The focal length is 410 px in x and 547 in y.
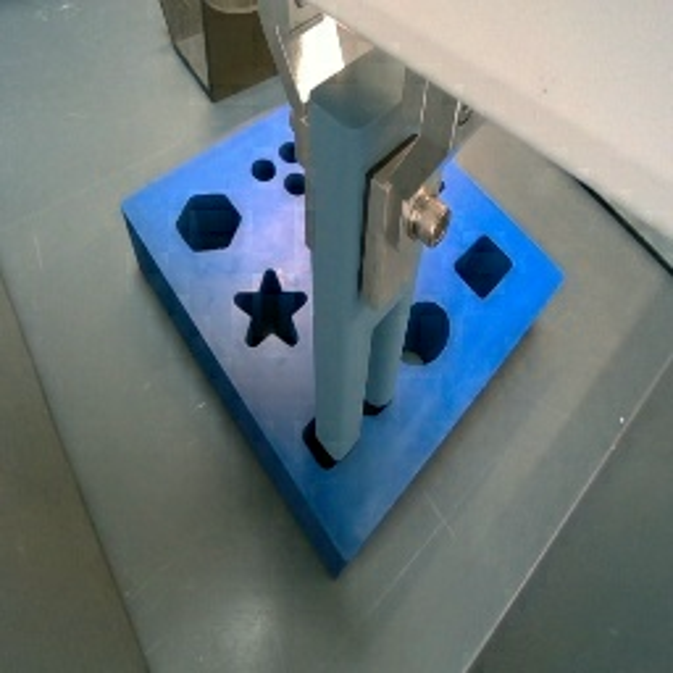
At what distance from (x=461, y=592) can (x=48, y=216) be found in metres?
0.372

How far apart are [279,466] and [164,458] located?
8.5 cm

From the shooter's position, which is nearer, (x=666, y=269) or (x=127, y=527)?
(x=127, y=527)

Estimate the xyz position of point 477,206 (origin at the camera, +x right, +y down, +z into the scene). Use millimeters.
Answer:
(117, -79, 324)

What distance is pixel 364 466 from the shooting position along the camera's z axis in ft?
0.750

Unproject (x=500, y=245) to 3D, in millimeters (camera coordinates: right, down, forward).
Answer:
(130, -53, 310)

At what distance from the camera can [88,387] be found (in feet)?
0.910

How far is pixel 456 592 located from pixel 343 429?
0.420 feet

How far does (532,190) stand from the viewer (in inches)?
16.54

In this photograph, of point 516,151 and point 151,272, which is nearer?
point 151,272

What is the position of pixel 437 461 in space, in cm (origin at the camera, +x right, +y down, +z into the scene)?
(7.7, 6.4, 28.8)

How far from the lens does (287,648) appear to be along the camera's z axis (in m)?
0.232

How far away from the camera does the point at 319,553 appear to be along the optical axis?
0.247m

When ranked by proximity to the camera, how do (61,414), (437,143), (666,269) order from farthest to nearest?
(666,269) > (61,414) > (437,143)

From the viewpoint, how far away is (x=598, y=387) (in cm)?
33.1

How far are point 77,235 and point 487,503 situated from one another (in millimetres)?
345

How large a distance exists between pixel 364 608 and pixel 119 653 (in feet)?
0.438

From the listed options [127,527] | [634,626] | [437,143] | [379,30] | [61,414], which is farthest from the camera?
[61,414]

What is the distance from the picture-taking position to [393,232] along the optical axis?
0.132m

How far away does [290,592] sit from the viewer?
0.798 ft

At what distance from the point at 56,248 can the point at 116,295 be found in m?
0.061

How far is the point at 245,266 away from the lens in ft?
0.895

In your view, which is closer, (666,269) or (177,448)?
(177,448)
